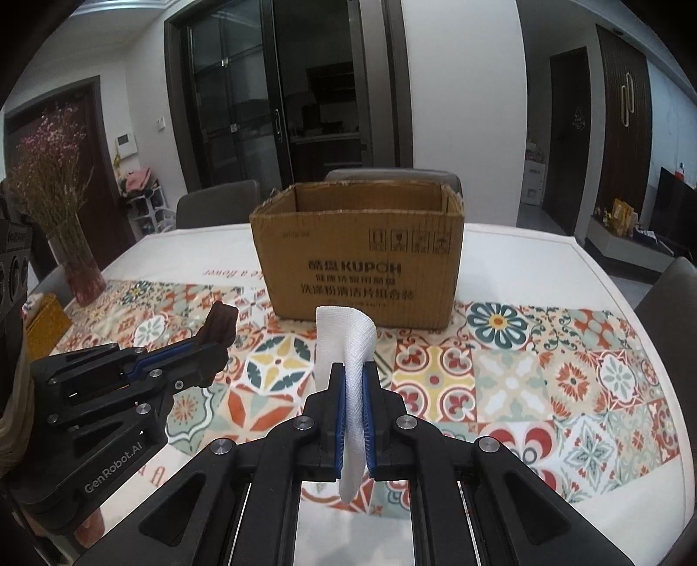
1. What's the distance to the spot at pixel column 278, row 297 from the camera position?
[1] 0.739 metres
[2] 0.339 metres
2
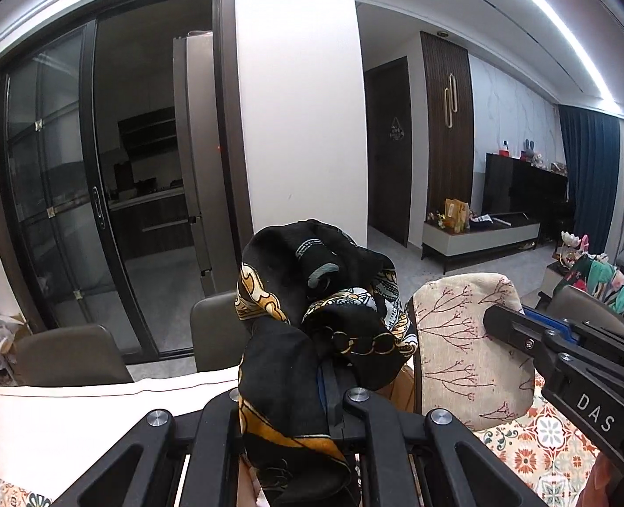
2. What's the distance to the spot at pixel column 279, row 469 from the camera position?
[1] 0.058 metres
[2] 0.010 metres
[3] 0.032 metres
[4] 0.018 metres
1
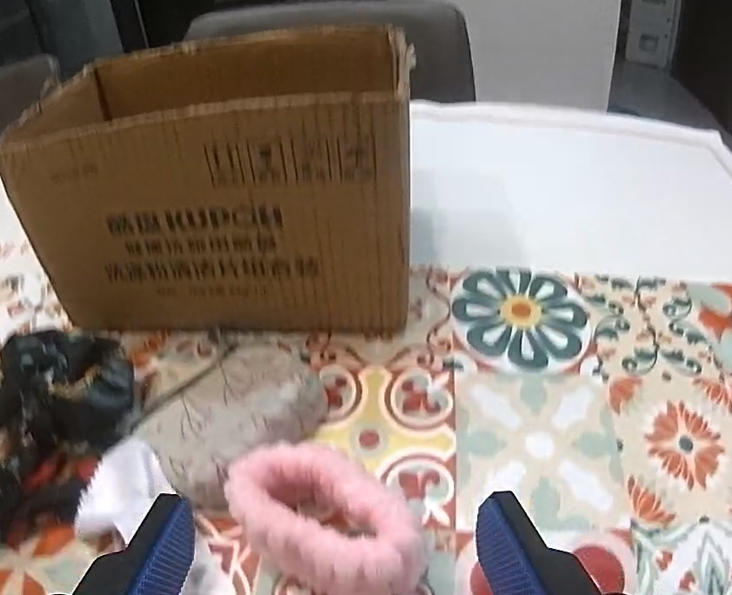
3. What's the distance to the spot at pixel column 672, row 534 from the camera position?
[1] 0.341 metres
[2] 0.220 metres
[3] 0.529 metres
2
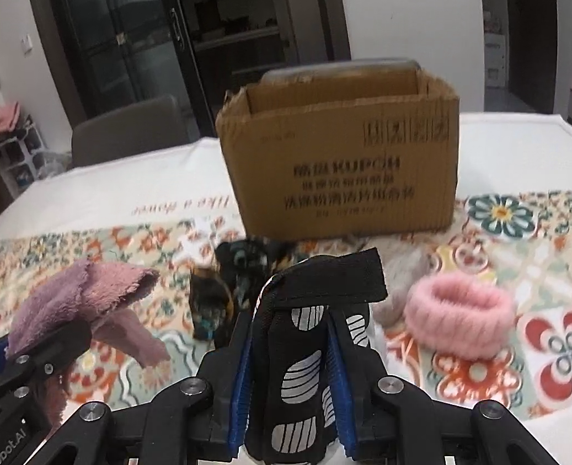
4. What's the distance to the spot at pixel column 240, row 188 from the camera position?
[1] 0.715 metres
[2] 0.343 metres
2
